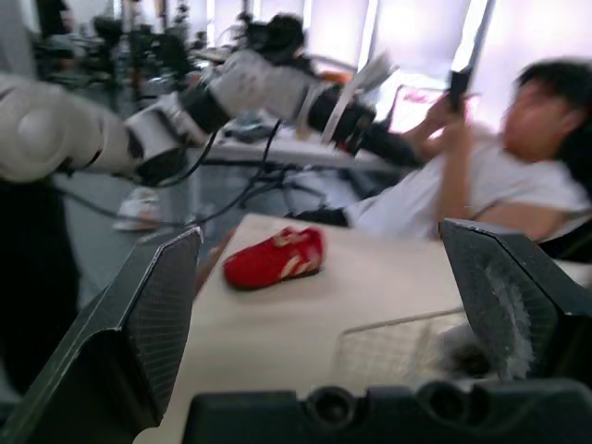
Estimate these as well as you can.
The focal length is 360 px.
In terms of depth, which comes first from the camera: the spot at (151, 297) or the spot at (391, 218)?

The spot at (151, 297).

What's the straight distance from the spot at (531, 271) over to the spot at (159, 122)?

41 centimetres.

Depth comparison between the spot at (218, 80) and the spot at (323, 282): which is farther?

The spot at (323, 282).

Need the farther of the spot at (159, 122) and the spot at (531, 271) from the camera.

The spot at (159, 122).

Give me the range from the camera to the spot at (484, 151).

92 centimetres.

